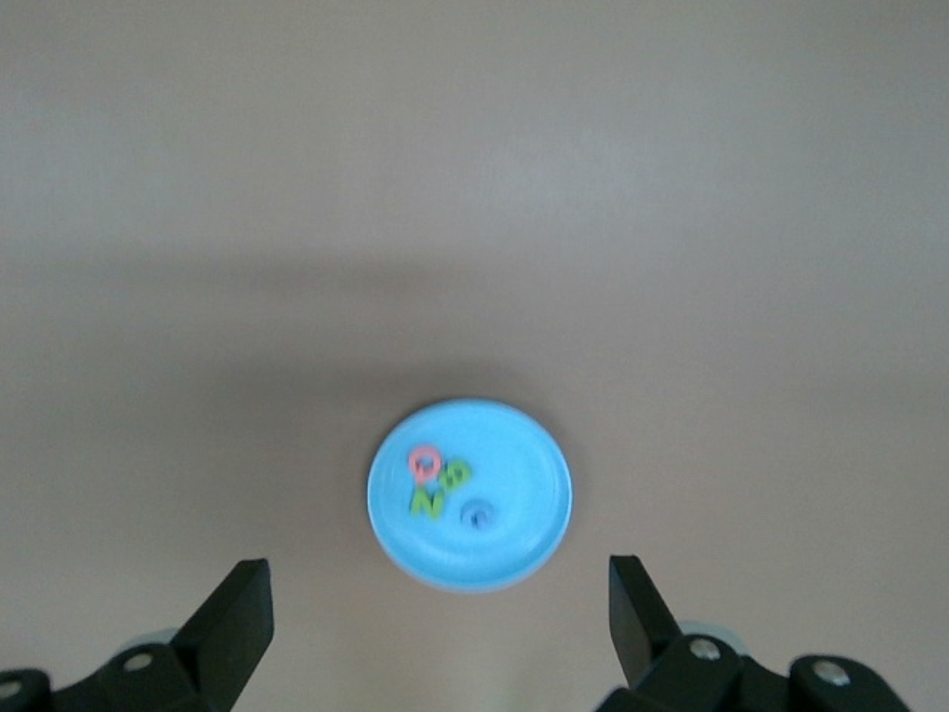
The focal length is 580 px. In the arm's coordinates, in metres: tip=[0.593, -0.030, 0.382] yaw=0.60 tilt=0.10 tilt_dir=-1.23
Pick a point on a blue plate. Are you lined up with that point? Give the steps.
Blue plate: pixel (469, 478)
Spot straight below the gripper: (472, 335)
Gap right in the picture: about -0.004 m
Gap up in the picture: about -0.143 m
Picture right, in the arm's axes = (cos(yaw), sin(yaw)) = (cos(0.60), sin(0.60)) = (0.825, 0.565)
Picture up, in the arm's axes = (-sin(yaw), cos(yaw)) = (-0.565, 0.825)
Move = gap right * picture right + gap up * picture up = -0.004 * (0.825, 0.565) + (-0.143) * (-0.565, 0.825) = (0.077, -0.120) m
Goal = tip + move = (0.593, -0.030) + (0.077, -0.120) = (0.670, -0.150) m
Length of the move = sqrt(0.077^2 + (-0.120)^2) = 0.143 m
Lined up (within 0.02 m)? 0.143 >= 0.02, so no
